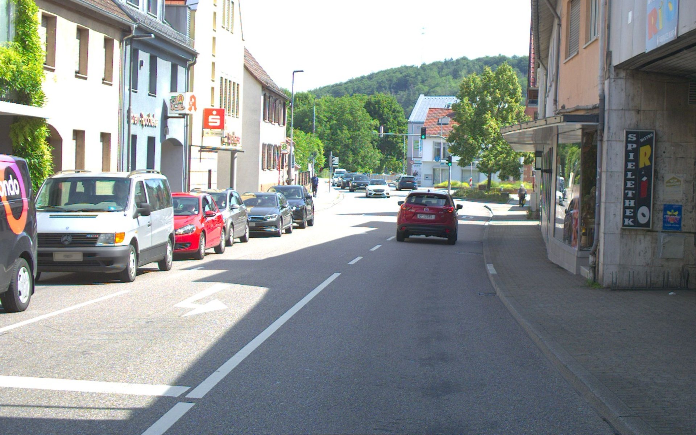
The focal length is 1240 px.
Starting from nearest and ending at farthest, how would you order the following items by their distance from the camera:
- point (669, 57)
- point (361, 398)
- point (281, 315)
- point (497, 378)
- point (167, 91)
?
point (361, 398) → point (497, 378) → point (281, 315) → point (669, 57) → point (167, 91)

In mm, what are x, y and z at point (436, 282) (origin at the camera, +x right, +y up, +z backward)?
(1677, -1276, -23014)

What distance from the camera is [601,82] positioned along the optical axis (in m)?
22.7

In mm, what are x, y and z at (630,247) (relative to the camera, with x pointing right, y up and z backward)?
(4771, -570, -20784)

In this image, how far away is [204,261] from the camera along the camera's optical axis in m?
26.5

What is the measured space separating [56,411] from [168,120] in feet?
108

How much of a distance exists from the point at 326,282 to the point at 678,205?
592cm

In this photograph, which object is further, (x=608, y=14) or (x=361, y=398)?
(x=608, y=14)

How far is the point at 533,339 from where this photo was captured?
567 inches

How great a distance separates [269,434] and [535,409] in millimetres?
2310

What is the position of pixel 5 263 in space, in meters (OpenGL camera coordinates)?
(-3.80, -0.56, -13.89)

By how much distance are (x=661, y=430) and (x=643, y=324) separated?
6888 mm

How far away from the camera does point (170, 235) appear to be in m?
21.2

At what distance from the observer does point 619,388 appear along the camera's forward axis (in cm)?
1005

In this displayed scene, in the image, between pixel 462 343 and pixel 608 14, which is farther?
pixel 608 14

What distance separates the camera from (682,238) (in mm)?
20611

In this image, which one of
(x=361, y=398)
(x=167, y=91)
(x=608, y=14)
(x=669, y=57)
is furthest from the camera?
(x=167, y=91)

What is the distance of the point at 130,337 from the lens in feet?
42.2

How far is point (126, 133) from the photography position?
113 feet

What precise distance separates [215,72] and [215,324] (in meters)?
32.1

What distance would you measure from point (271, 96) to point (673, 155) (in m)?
45.5

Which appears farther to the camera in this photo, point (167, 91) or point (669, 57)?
point (167, 91)

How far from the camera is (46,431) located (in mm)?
7760
